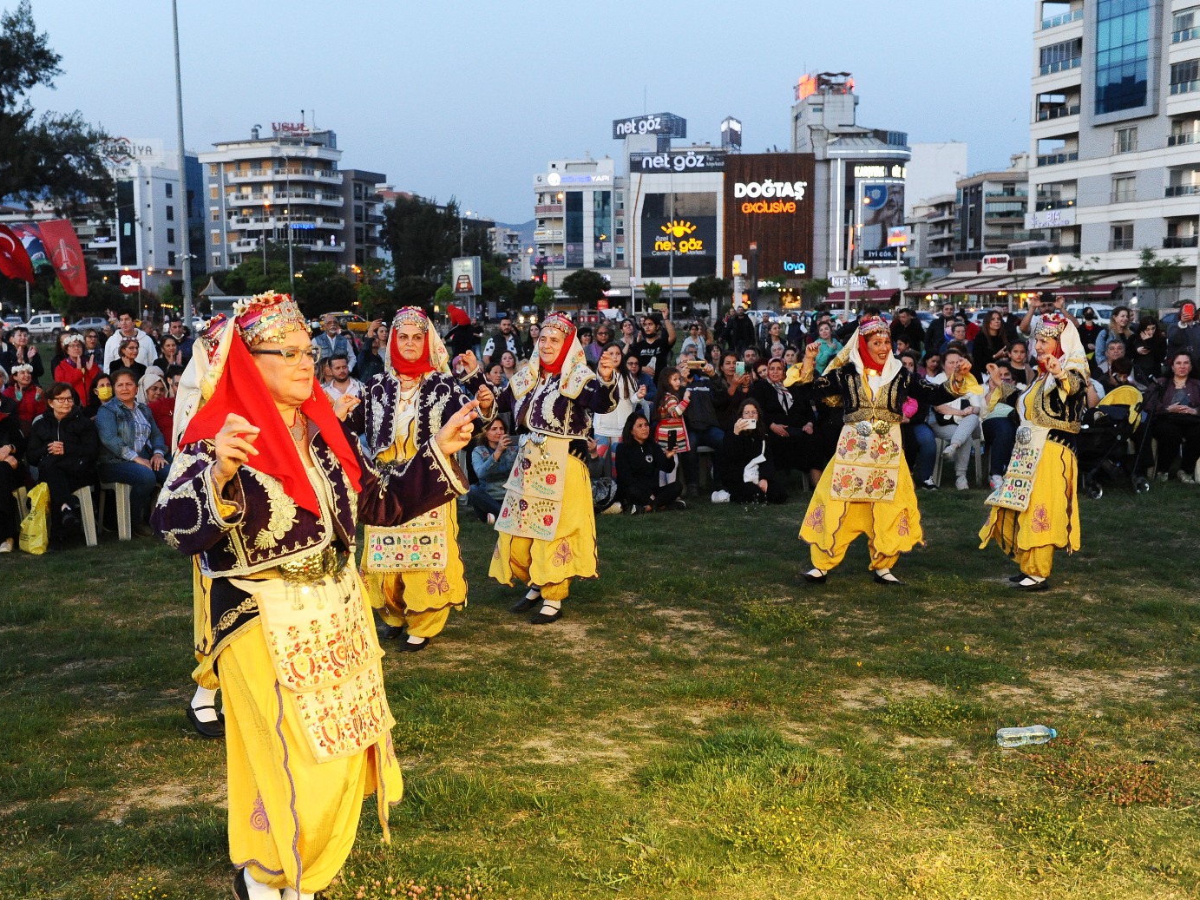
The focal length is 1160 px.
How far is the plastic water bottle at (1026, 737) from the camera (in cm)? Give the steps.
Endpoints: (996, 738), (1057, 733)
True size ~ 28.5 cm
Apparent size = sqrt((1057 - 996)**2 + (738 - 733)**2) = 61 px
Distance from the camera = focal length * true size / apparent size = 1160 * 28.5 / 61 = 542.0 cm
